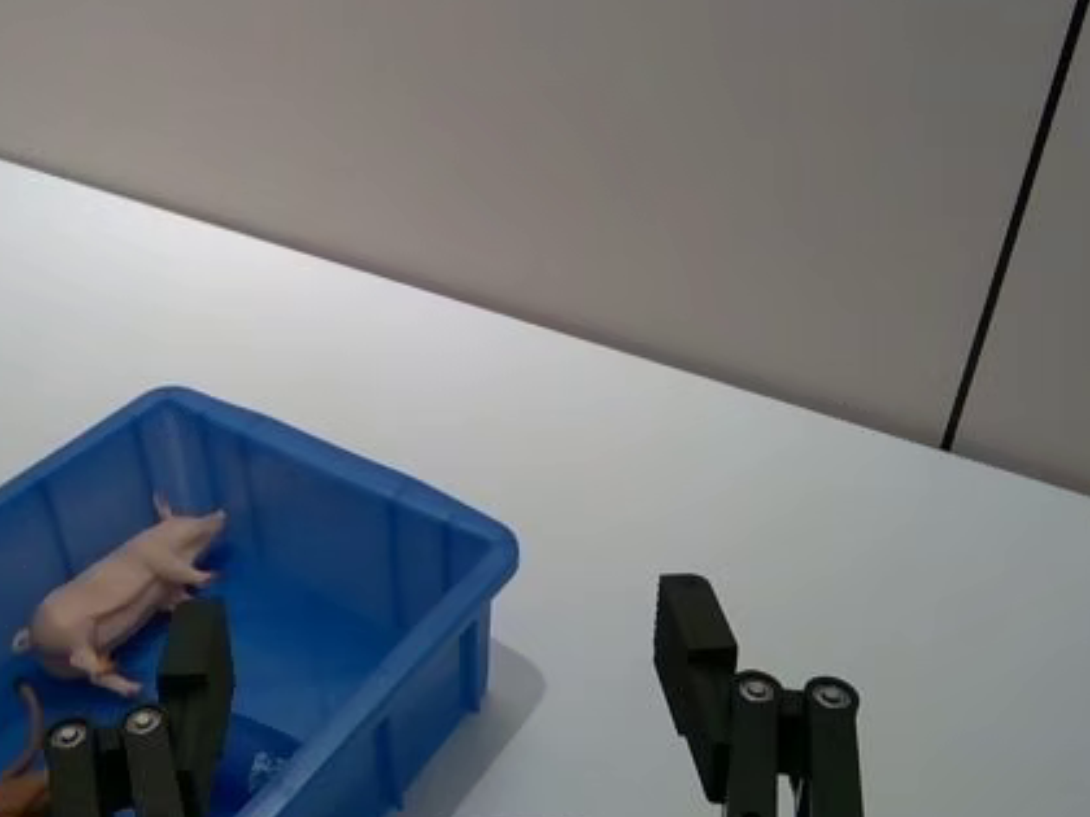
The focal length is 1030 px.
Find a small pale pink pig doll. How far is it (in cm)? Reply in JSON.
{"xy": [73, 628], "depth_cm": 37.9}
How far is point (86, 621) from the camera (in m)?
0.38
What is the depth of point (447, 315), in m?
0.60
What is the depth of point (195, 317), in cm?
61.8
